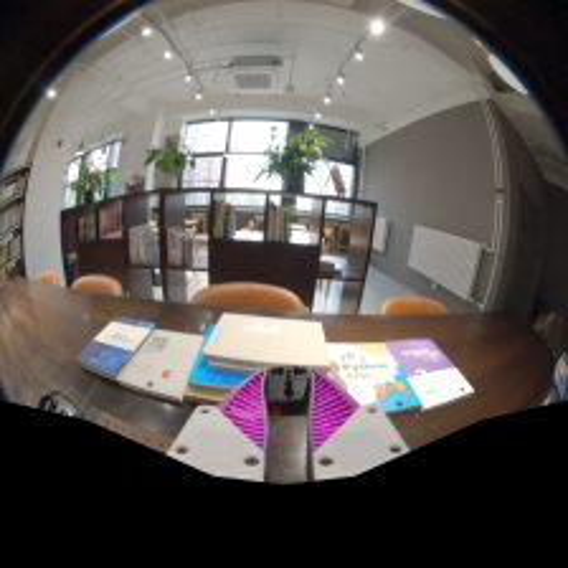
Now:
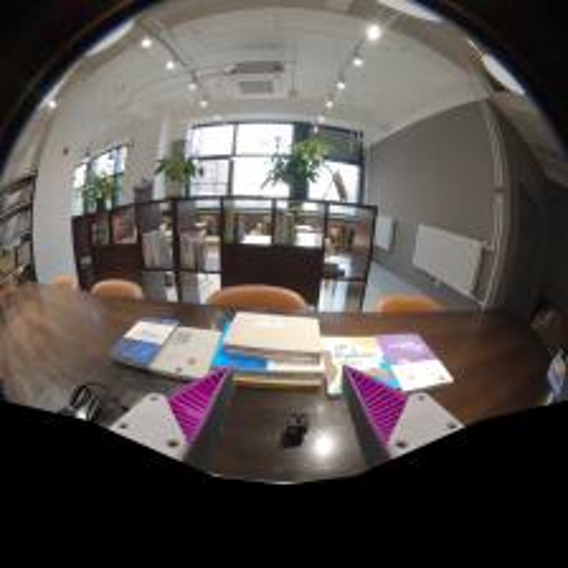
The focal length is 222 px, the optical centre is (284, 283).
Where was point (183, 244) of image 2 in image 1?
[171, 239]
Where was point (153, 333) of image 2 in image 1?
[125, 337]
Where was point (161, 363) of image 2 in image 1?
[130, 375]
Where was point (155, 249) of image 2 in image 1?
[142, 245]
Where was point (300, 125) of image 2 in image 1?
[295, 123]
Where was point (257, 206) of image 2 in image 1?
[249, 204]
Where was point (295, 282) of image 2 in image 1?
[288, 281]
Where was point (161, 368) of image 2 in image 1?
[129, 381]
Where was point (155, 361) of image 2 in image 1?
[125, 371]
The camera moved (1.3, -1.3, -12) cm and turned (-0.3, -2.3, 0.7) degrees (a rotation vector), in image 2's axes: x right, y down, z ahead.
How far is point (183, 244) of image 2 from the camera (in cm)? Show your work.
Same point in image 1: (171, 239)
Lens distortion: too large to triangulate
Depth by eye: about 165.8 cm
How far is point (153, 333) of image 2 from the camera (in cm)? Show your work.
Same point in image 1: (125, 337)
Lens distortion: too large to triangulate
Depth by eye: about 59.8 cm
